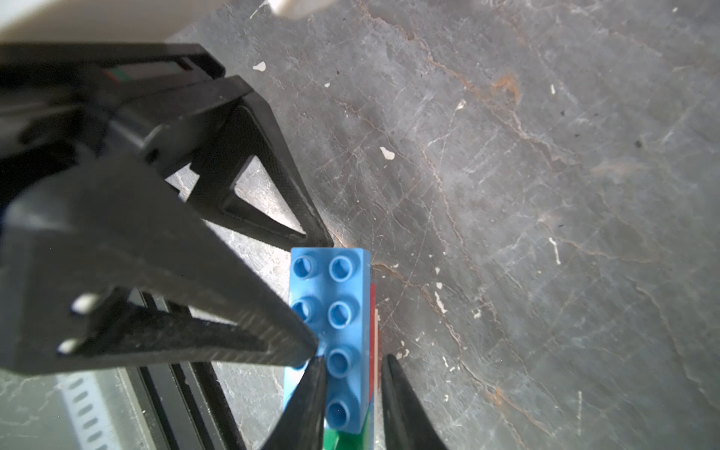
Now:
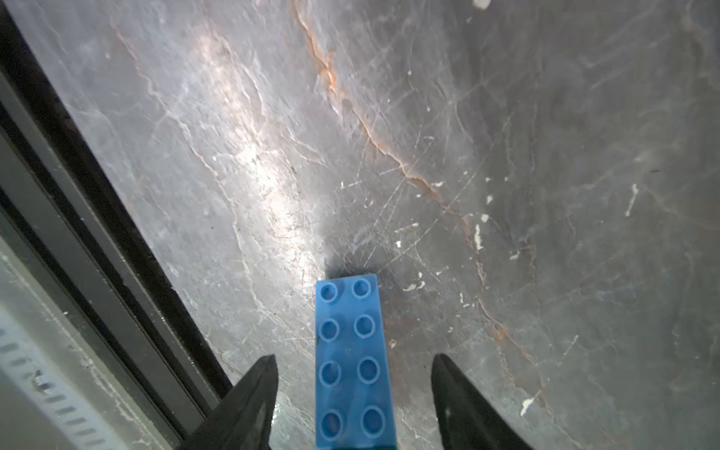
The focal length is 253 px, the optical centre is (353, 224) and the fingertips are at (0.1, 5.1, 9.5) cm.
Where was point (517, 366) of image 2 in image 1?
[533, 438]
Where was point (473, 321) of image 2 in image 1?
[464, 386]
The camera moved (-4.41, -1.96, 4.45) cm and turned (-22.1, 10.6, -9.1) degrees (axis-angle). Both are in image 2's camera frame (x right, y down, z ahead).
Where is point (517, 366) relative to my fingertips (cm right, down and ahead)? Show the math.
In image 1: (533, 438)
Lens distortion: small
With the camera's turn undone = (533, 438) rotated by (22.1, -10.6, 9.1) degrees = (424, 311)
Disparity in x = 424 - 517 = -93 px
Pixels from centre = 424 - 353 = 71 px
Depth = (focal length · move right - pixels from centre · move ahead) / disparity = (253 · (-4.41) - 71 · 4.45) / (-93) = (-1115.73 - 315.95) / (-93) = -1431.68 / (-93) = 15.4 cm
Right of the camera ≈ 10.1 cm
Down from the camera ≈ 8.1 cm
From the fingertips = (right, down, depth) - fingertips = (10.1, 8.1, 15.4) - (0.1, 5.1, 9.5) = (10.0, 3.0, 5.9) cm
Between the fingers? no
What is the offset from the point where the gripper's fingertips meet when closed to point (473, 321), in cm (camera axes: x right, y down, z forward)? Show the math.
In image 1: (464, 386)
Lens distortion: small
With the camera's turn undone = (464, 386) rotated by (22.1, -10.6, 9.1) degrees = (385, 276)
Disparity in x = 385 - 473 = -88 px
Pixels from centre = 385 - 353 = 32 px
Depth = (focal length · move right - pixels from centre · move ahead) / disparity = (253 · (-4.41) - 32 · 4.45) / (-88) = (-1115.73 - 142.4) / (-88) = -1258.13 / (-88) = 14.3 cm
Right of the camera ≈ 6.8 cm
Down from the camera ≈ 5.1 cm
From the fingertips = (right, down, depth) - fingertips = (6.8, 5.1, 14.3) - (0.1, 5.1, 9.5) = (6.7, 0.0, 4.8) cm
Between the fingers? no
